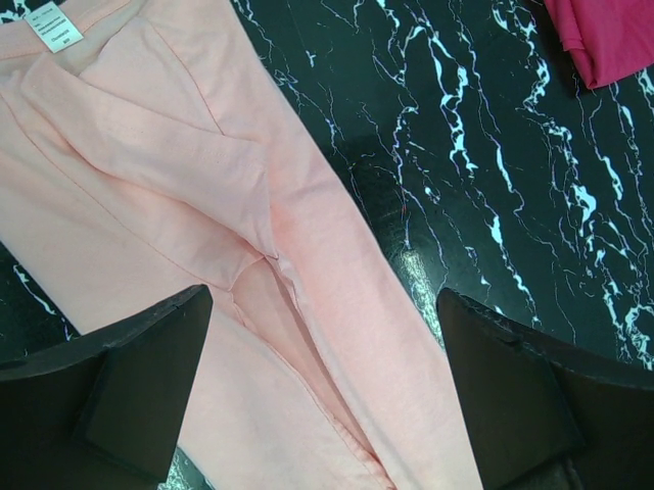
Question: Would moving the gripper ahead by 130 mm leave its fingertips short of the white label seen at 51,25? Answer in JSON.
Answer: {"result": true}

Question: which way does the white label seen at 51,25 need to move to get to the light pink t-shirt seen at 161,170? left or right? Answer in JSON.
Answer: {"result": "right"}

Question: Hey, in this wrist-cam shot, is the light pink t-shirt seen at 161,170 down or up from the white label seen at 51,25? Answer in JSON.
Answer: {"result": "down"}

Question: So if the arm pushes the gripper 100 mm forward, do the fingertips end up past the light pink t-shirt seen at 161,170 or not? Answer in JSON.
Answer: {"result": false}

